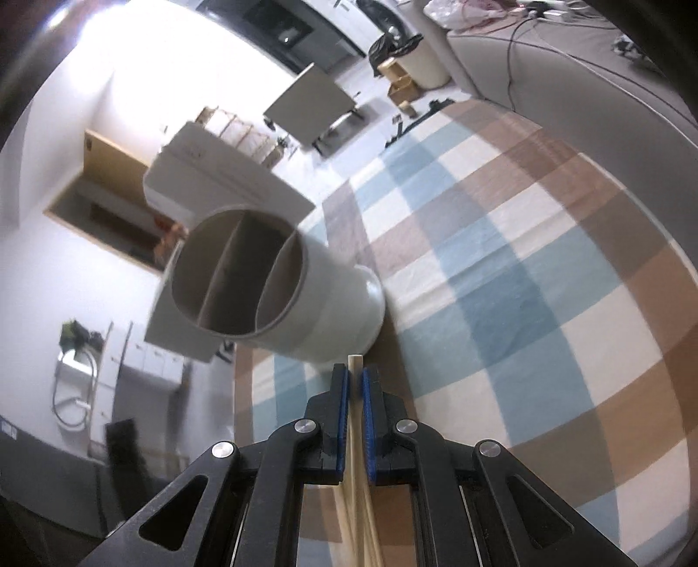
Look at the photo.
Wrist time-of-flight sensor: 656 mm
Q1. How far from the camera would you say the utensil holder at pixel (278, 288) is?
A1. 21.5 cm

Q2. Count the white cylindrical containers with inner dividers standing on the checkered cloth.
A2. There is one such container.

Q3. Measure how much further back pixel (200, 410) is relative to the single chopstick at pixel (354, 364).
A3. 125.3 cm

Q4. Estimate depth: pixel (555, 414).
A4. 13.5 cm

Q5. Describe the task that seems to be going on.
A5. The gripper seems to be picking up thin wooden sticks, perhaps to put them in the white container.

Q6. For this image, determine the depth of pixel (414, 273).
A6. 26.6 cm

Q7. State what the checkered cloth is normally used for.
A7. Covering a table

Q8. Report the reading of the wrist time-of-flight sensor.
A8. 656 mm

